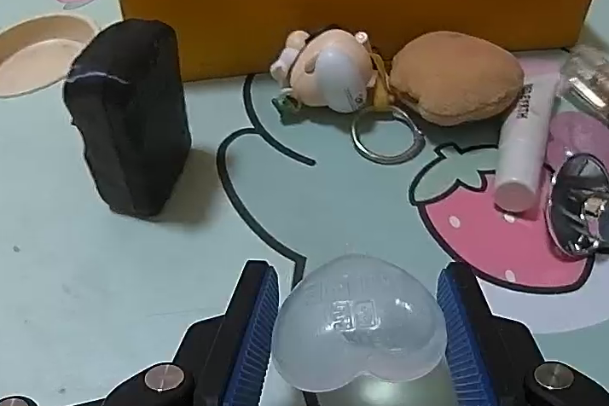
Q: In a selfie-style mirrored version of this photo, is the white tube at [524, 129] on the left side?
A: Yes.
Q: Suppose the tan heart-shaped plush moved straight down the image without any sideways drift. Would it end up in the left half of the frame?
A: No.
